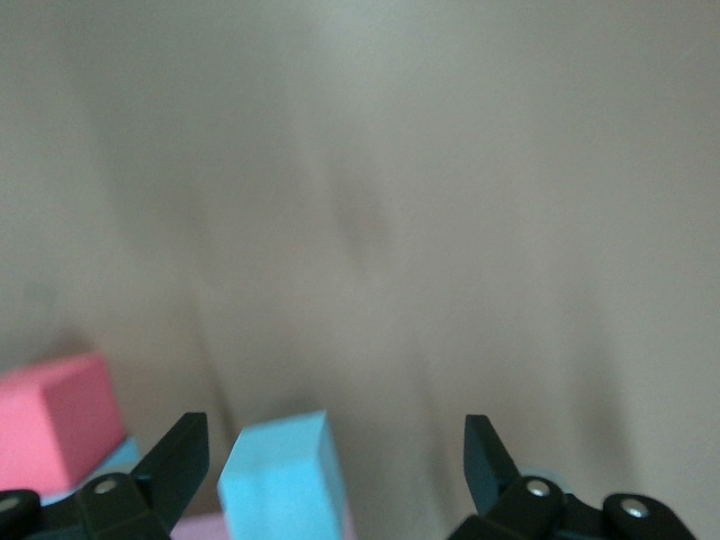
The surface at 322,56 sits 26.9 cm from the camera.
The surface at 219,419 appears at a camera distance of 29.6 cm.
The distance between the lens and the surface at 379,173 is 27.9 cm.
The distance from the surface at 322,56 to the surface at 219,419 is 24.6 cm.
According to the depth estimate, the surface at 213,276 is 28.4 cm from the camera.
